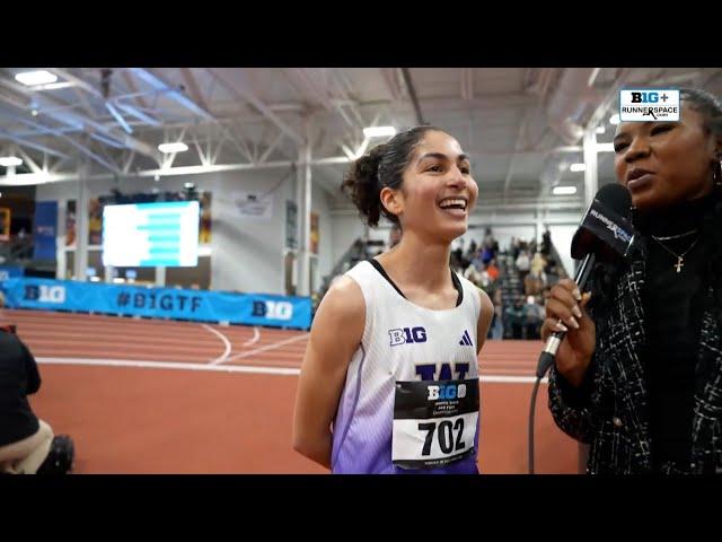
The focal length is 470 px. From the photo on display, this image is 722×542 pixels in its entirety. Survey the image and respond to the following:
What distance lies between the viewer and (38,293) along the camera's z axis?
1307 cm

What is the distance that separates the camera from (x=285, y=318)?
12898mm

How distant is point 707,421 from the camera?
0.91 meters

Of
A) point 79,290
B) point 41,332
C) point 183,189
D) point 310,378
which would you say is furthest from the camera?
point 183,189

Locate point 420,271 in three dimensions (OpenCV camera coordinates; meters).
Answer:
(0.18, 0.00, 1.40)

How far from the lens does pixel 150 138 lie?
16250mm

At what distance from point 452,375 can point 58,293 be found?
48.2 ft

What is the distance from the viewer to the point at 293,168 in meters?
16.1

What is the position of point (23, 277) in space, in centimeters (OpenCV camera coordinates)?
(-985, 18, 1358)

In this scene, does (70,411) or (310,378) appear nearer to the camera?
(310,378)

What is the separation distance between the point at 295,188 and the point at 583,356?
16.6 metres

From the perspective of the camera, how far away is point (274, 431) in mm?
4215

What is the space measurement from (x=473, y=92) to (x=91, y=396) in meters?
11.2

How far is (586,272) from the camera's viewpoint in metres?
1.10

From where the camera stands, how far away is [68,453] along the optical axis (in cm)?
327

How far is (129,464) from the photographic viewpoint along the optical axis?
3.51 m

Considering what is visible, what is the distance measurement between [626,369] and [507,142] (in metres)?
16.3

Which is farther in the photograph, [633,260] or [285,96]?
[285,96]

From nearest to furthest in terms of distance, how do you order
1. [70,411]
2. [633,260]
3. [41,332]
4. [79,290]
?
[633,260] → [70,411] → [41,332] → [79,290]

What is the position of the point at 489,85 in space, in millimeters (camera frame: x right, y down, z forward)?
(3336, -4835, 12141)

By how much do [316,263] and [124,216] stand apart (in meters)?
9.18

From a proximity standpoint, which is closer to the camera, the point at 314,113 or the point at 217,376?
the point at 217,376

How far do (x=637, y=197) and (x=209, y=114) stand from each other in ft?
43.4
